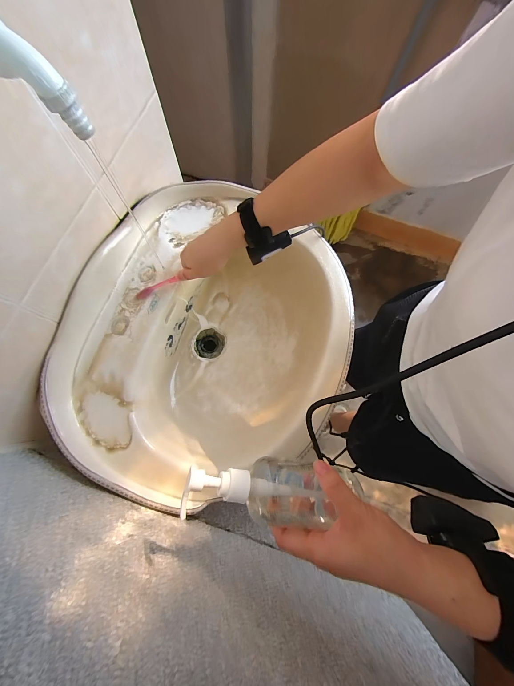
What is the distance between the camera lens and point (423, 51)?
0.722m

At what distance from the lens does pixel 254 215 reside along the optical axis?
1.100ft

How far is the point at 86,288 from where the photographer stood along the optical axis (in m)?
0.416

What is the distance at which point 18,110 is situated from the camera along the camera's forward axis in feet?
0.795

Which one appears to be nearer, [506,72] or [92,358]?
[506,72]

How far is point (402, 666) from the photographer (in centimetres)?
25.5

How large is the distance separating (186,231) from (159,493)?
1.449 ft

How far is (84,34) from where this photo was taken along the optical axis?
0.288 meters

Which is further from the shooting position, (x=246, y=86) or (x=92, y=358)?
(x=246, y=86)

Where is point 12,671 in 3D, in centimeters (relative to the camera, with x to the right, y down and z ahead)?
(-13.5, 18.1, 14.4)

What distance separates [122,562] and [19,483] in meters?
0.183

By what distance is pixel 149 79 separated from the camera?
39.7 centimetres

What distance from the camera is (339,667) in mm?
227

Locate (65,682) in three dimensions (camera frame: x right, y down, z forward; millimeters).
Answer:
(-109, 193, 148)

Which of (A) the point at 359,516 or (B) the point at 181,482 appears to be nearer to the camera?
(A) the point at 359,516

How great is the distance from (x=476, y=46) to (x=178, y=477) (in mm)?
527

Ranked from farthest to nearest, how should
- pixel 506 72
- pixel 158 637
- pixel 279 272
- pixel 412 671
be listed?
pixel 279 272
pixel 412 671
pixel 158 637
pixel 506 72

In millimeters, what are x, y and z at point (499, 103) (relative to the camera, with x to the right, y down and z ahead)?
(154, -153, 167)

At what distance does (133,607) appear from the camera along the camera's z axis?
210 mm

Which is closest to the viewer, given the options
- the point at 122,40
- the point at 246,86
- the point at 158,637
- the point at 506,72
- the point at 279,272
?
the point at 506,72

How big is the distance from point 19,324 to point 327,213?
1.401ft

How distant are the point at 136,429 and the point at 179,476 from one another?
0.330ft
